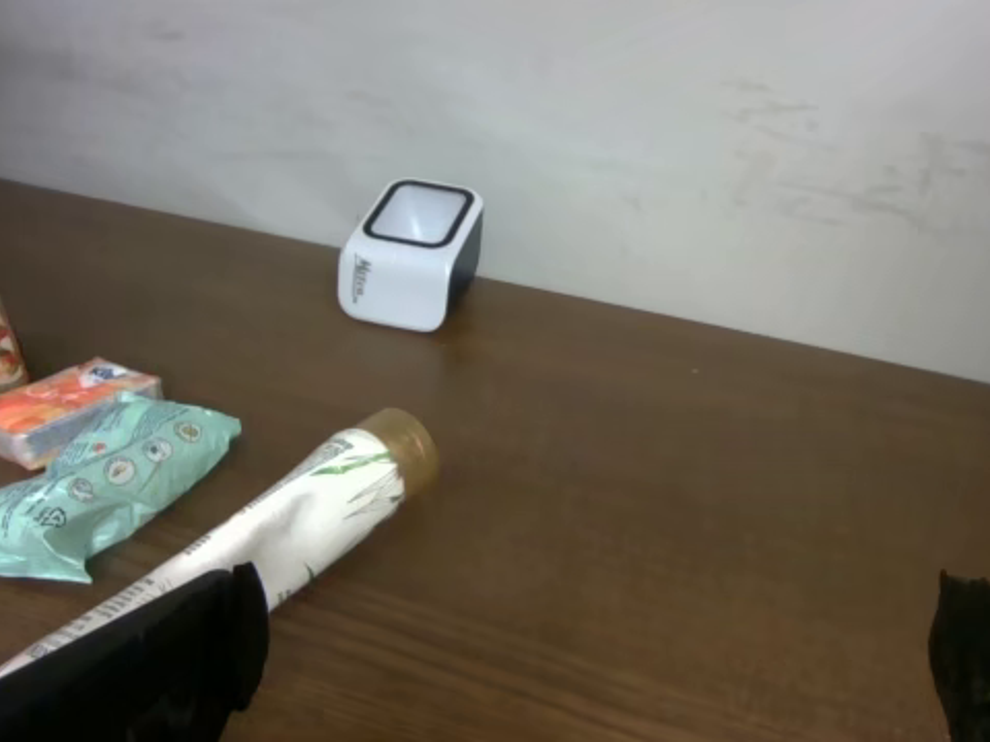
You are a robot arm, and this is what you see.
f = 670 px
- How far ahead of your fingertips is the white tube, counting only the way the gripper faces (cm)? Just the number.
= 16.0
- How far to go forward till I'm level with the pale green packet (cm)? Just the number.
= 11.8
- so is the pale green packet left of the tool tip or what
= yes
